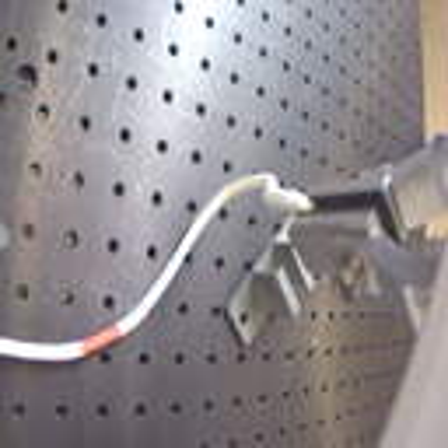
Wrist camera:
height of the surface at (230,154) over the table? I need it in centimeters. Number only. 0
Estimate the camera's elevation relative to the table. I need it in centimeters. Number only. 20
